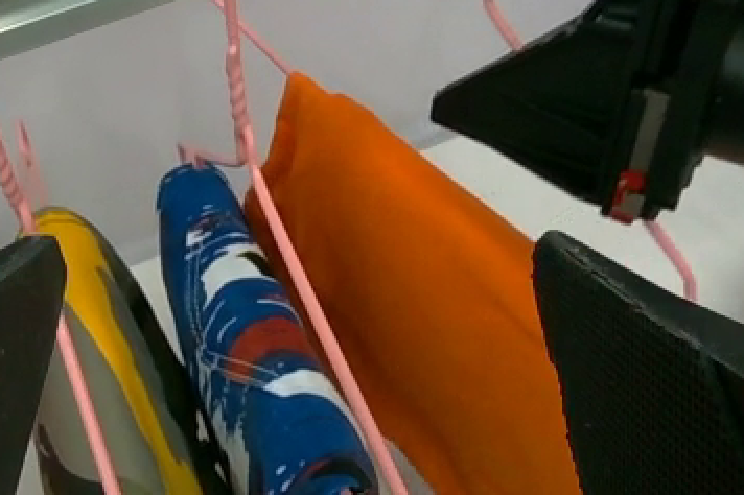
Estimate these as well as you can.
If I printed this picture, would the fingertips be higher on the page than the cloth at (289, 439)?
Yes.
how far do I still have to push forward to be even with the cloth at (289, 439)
4.0 cm.
